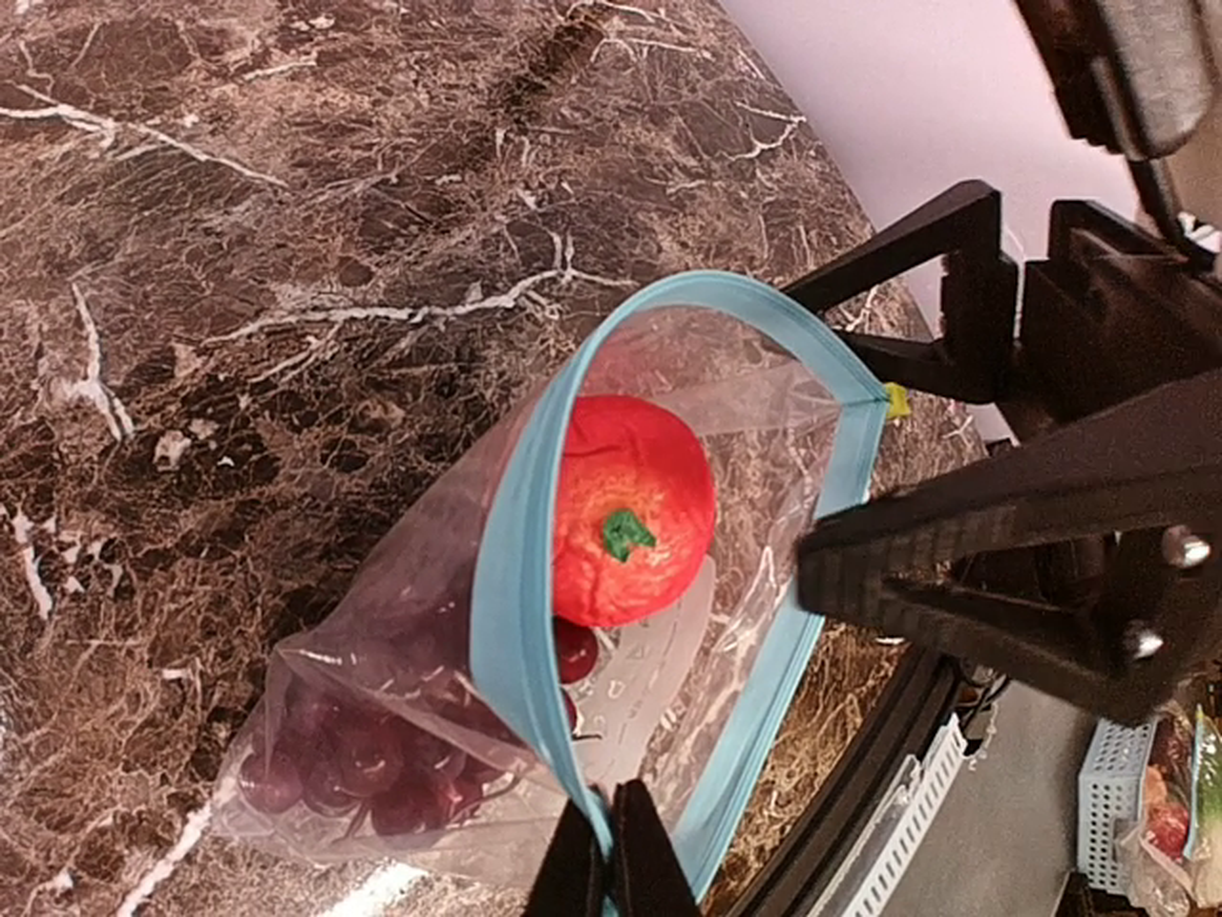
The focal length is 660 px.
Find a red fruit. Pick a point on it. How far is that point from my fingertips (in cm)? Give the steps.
Where the fingertips would meet: at (610, 808), depth ≈ 9.2 cm
Red fruit: at (634, 497), depth ≈ 15.0 cm
Ahead = object depth - fingertip depth = 15.0 - 9.2 = 5.8 cm
Right of the fingertips ≈ 0.7 cm
Down from the fingertips ≈ -4.6 cm
Straight-line distance = √(ahead² + right² + down²) = √(5.8² + 0.7² + (-4.6)²) = 7.4 cm
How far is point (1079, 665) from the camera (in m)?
0.088
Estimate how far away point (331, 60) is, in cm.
28.9
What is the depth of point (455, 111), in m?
0.325
